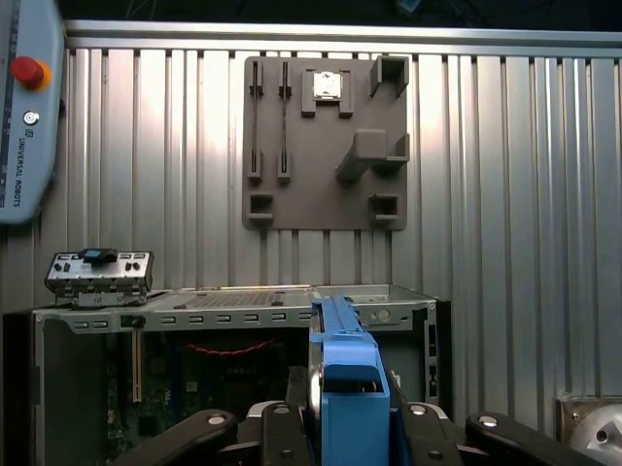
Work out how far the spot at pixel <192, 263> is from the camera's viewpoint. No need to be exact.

0.48 m

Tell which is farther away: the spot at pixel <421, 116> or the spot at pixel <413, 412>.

the spot at pixel <421, 116>

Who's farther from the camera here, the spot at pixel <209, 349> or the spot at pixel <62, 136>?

the spot at pixel <62, 136>

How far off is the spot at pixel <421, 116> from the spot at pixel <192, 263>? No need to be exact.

0.35 m

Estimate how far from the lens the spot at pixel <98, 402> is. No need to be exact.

0.43 m

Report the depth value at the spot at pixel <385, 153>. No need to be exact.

0.35 m

